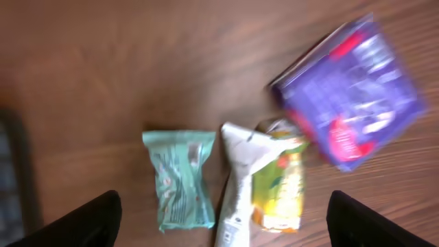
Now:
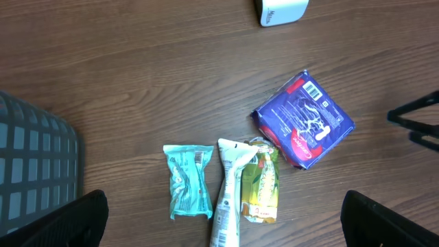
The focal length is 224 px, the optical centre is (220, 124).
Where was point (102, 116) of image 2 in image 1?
[45, 88]
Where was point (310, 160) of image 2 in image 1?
[355, 160]
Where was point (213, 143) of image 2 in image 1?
[213, 127]
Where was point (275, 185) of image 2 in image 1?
[300, 191]
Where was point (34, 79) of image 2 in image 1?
out of view
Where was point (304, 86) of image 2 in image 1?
[361, 47]
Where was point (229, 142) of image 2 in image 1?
[239, 132]
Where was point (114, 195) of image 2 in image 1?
[82, 199]
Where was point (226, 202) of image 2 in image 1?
[238, 219]
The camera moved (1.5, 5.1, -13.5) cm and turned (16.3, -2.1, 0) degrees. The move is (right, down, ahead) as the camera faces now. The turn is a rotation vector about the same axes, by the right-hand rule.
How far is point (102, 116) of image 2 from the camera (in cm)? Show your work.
Match in image 1: (45, 88)
Lens distortion: small
With the camera's turn undone = (45, 88) rotated by (-16.3, 2.1, 0) degrees = (59, 152)
Disparity in x = 59 - 102 = -43 px
Pixels from centre = 59 - 220 = -161 px
Depth = (focal length * move right - pixels from centre * move ahead) / disparity = (224 * 1.5 - (-161) * (-13.5)) / (-43) = (336 - 2173.5) / (-43) = -1837.5 / (-43) = 42.7 cm
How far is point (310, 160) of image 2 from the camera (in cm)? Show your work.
Match in image 1: (355, 160)
Lens distortion: small
With the camera's turn undone = (355, 160) rotated by (-16.3, 2.1, 0) degrees = (380, 232)
Disparity in y = 232 - 160 = 72 px
Pixels from centre = 232 - 124 = 108 px
Depth = (focal length * move down - pixels from centre * move ahead) / disparity = (224 * 5.1 - 108 * (-13.5)) / 72 = (1142.4 - (-1458)) / 72 = 2600.4 / 72 = 36.1 cm
